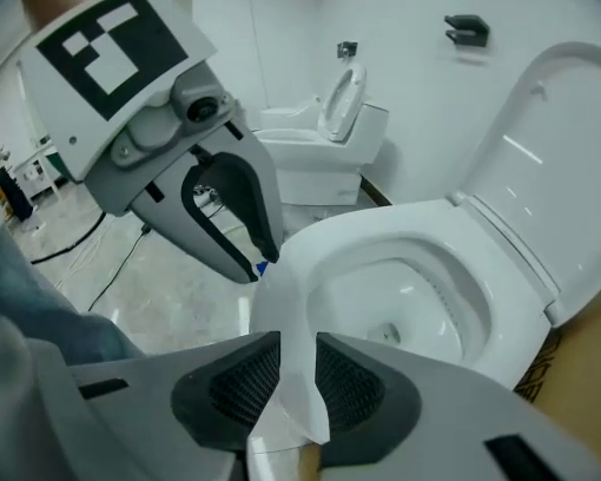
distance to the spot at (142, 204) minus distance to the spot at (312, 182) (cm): -97
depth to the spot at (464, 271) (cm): 27
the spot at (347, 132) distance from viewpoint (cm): 84
